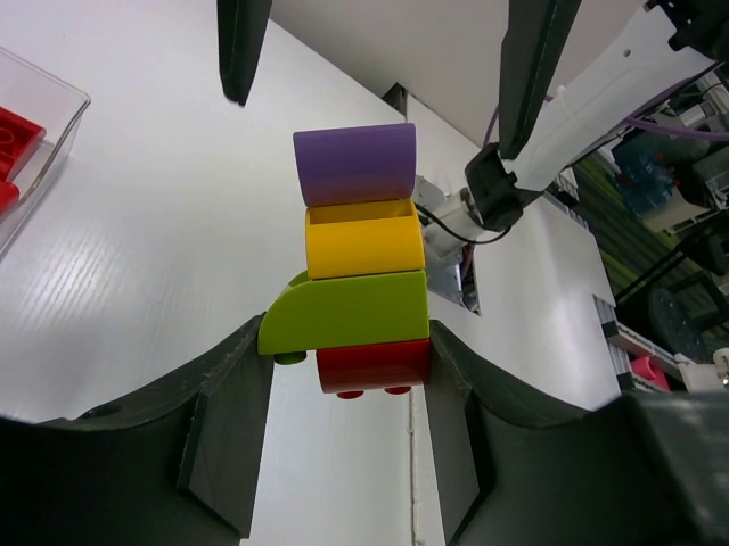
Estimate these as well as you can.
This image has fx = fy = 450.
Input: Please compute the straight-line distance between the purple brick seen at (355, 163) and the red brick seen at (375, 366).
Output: Looks like 5.7 cm.
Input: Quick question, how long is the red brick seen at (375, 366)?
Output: Maybe 3.1 cm.
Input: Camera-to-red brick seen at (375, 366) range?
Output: The camera is 12.7 cm from the red brick seen at (375, 366).
